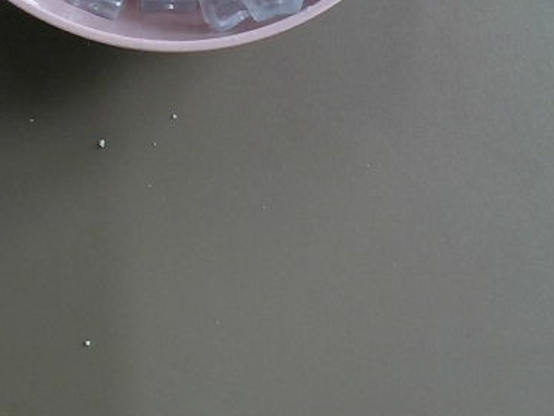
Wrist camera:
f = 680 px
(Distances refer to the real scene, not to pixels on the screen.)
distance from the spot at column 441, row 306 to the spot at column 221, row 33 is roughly 0.181 m
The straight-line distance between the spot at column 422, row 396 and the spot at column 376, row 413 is 0.025 m.
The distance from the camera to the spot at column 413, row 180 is 0.335 m.
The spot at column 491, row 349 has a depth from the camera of 0.348 m.
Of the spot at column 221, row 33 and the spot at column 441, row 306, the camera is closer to the spot at column 221, row 33.
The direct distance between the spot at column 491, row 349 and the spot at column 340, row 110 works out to 0.142 m.
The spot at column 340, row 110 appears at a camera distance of 0.329 m.
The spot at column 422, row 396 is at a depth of 0.350 m.
